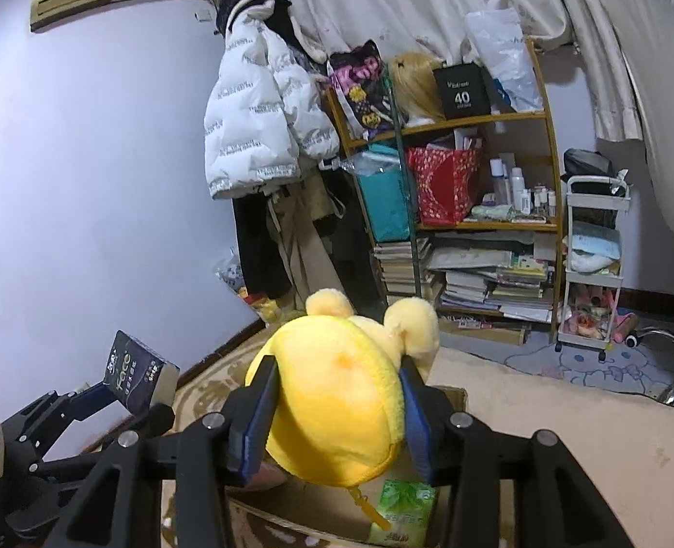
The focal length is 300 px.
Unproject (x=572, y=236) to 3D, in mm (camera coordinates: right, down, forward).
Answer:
(649, -113, 631)

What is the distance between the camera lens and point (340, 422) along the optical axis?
0.319 feet

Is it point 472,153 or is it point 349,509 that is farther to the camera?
point 472,153

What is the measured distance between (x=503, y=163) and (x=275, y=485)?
0.98 meters

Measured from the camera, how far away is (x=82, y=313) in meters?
0.86

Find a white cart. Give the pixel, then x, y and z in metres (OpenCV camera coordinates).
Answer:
[593, 266], at (0.709, -0.031, 0.600)

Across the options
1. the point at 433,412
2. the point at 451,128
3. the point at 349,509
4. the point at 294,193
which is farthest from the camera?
the point at 294,193

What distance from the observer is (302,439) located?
10.2 cm

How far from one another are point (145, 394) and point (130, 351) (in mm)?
34

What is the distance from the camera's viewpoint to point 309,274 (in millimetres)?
1206

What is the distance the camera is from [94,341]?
2.939 feet

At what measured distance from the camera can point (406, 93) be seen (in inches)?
31.27

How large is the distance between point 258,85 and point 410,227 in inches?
25.84

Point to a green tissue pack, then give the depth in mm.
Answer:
(404, 513), 196 mm

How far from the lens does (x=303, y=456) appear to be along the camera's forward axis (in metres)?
0.10

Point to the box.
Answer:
[452, 397]

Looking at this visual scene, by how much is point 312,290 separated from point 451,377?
905mm

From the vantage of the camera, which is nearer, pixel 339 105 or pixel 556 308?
pixel 556 308

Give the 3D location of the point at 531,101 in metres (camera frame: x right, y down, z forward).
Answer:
(0.508, -0.460, 0.565)

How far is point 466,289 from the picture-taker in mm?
972

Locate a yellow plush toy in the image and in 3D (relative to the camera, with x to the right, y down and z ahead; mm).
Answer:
(339, 397), at (1, 43, 99)
